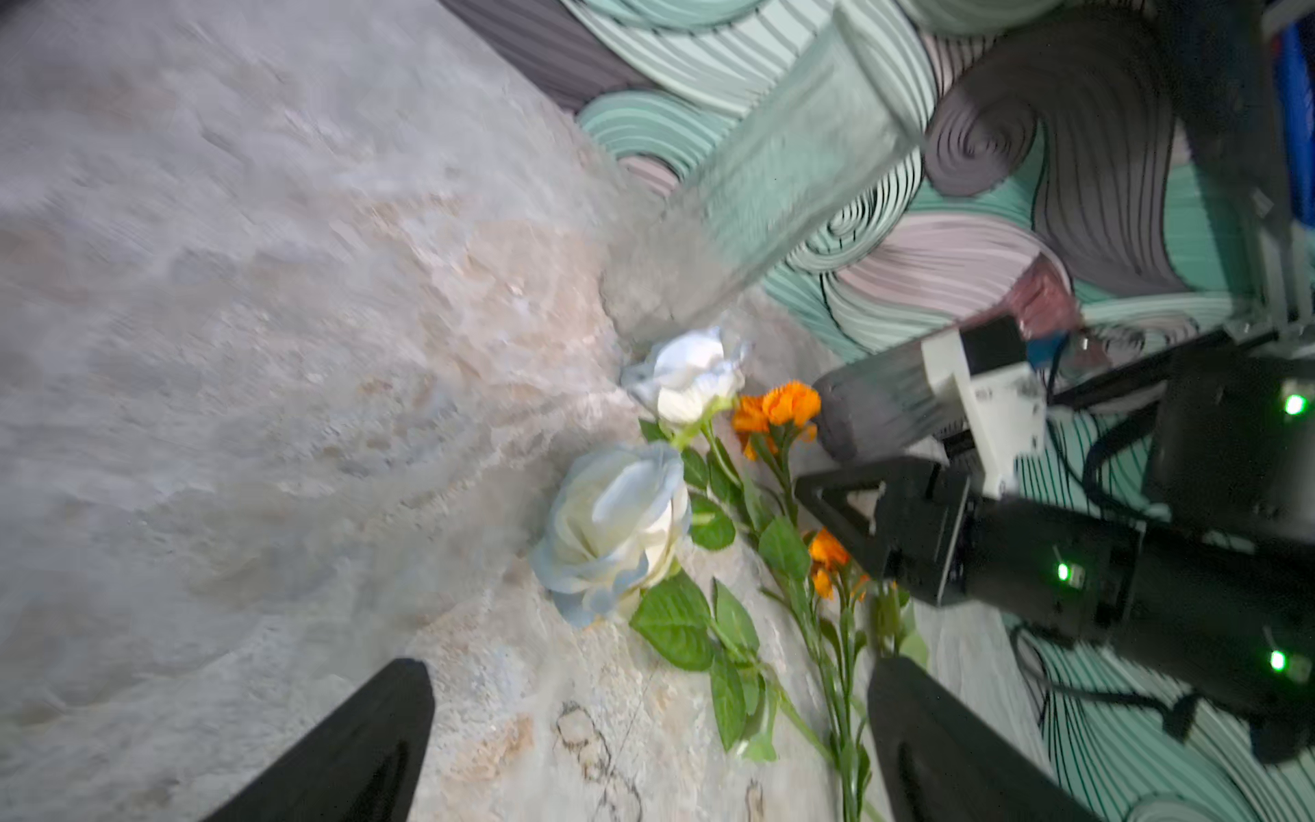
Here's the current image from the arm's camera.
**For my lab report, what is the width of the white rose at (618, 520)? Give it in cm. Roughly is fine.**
6 cm

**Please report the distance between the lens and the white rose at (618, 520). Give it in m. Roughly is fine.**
0.20 m

